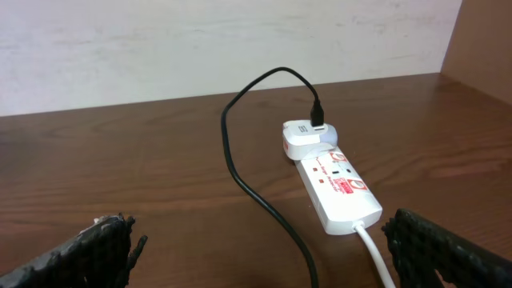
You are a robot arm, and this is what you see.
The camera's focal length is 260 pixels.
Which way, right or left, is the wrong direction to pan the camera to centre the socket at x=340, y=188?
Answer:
Left
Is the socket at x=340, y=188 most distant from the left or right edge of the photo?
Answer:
Left
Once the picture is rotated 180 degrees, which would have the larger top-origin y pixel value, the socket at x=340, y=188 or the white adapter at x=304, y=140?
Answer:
The white adapter
